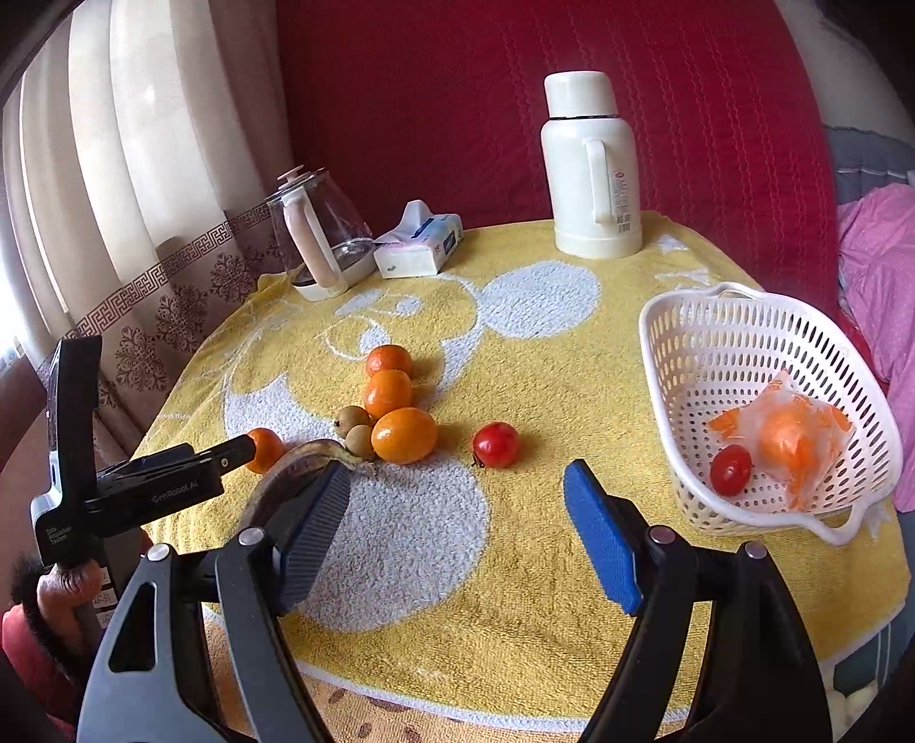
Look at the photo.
Based on the photo, is the red tomato at (497,442) narrow enough to grip with fingers that open to 5 cm? Answer yes or no. -> yes
Relative to the white basket at (713,349), where is the red tomato at (497,442) along the camera's left/right, up/down and forward/back axes? Answer in centimeters. -> left: 15.6, then down: 5.8, then forward: 0.9
